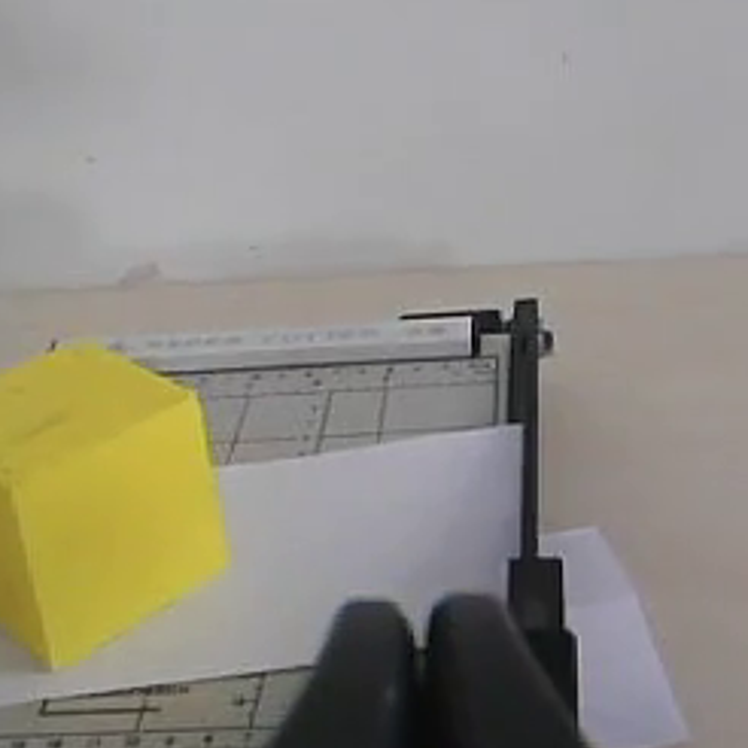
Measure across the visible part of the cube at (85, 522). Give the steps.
Real size ≈ 8.3 cm
Opposite edges: (18, 365), (129, 625)
Apparent size = √((129 - 18)² + (625 - 365)²) = 283 px
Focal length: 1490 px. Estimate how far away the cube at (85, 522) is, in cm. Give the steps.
Depth = focal length × real size / apparent size = 1490 × 8.3 / 283 = 43.7 cm
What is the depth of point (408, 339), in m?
0.554
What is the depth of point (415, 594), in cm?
42.9
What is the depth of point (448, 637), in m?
0.108
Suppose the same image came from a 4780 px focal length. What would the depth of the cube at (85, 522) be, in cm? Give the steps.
Depth = focal length × real size / apparent size = 4780 × 8.3 / 283 = 140.2 cm
